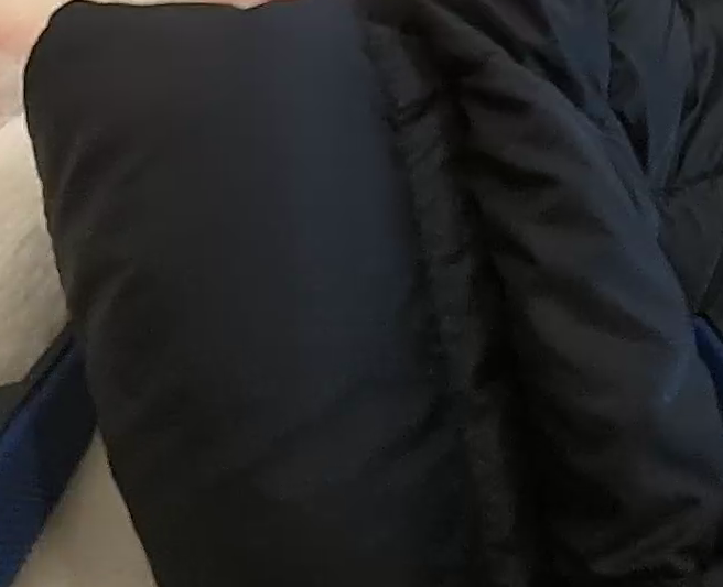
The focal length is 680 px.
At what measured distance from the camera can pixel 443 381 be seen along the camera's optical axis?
0.276ft

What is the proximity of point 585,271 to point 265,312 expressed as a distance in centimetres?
3.9

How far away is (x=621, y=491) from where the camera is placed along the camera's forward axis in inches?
3.06

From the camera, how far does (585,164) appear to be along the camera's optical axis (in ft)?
0.273

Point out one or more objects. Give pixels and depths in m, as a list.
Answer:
- black puffer jacket [504, 200]: 0.085 m

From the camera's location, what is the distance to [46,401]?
3.50 inches

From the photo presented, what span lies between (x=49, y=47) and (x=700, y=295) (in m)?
0.120

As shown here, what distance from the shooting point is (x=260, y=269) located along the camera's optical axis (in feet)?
0.249

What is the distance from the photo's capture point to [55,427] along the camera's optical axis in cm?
9.1

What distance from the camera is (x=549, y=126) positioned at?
8.4cm

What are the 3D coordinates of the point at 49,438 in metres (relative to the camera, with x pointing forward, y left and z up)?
(0.089, 0.044, -0.023)

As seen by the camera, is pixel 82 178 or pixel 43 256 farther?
pixel 43 256

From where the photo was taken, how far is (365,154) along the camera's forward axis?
0.083 metres

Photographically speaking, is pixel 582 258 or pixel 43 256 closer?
pixel 582 258

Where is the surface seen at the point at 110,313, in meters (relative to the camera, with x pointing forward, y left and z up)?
(0.078, 0.030, -0.003)

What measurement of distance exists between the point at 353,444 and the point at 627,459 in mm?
33

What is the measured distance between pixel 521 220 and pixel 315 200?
0.087 ft

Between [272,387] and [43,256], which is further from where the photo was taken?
[43,256]
